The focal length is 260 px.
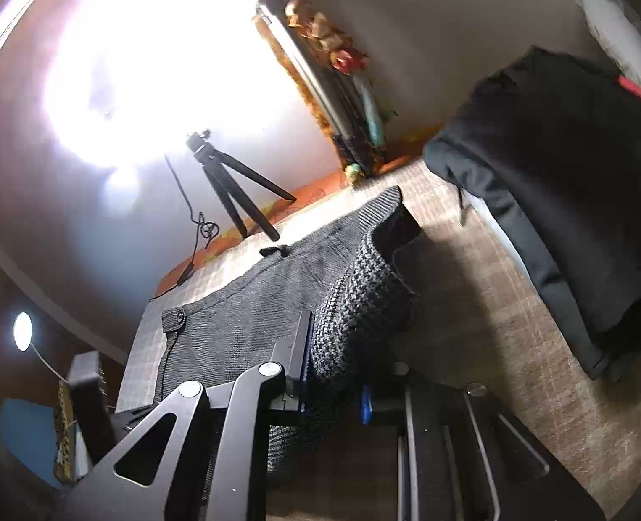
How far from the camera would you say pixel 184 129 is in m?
0.334

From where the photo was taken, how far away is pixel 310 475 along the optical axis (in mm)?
148

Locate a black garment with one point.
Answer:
[557, 190]

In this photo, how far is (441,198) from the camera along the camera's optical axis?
245 mm

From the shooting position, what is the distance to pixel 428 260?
21.2cm

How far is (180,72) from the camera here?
0.260 m

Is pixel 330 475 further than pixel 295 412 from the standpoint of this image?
Yes

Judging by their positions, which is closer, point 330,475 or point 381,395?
point 381,395

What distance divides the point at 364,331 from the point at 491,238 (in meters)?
0.169

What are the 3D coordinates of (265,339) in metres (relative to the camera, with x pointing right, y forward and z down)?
(-0.052, 0.231, 0.075)

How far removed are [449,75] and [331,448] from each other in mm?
472

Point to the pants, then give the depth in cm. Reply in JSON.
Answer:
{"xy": [360, 291], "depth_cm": 9.3}

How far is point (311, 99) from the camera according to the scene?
31.4 cm

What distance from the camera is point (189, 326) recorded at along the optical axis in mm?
326

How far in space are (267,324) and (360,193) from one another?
0.662 feet

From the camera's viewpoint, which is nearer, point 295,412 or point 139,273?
point 295,412

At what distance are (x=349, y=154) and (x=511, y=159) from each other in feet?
0.783

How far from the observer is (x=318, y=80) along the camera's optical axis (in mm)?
250

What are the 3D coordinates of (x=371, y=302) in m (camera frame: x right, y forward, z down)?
(0.018, 0.090, 0.015)
